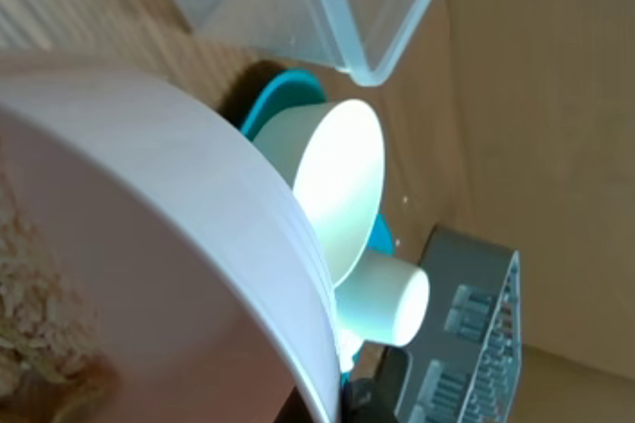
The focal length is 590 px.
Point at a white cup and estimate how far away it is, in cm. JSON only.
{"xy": [384, 290], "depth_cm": 40.4}
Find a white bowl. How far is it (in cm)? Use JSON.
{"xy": [321, 139], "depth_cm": 33.7}
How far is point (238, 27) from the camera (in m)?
0.268
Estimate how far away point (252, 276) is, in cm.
7.5
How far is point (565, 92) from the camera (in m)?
0.635
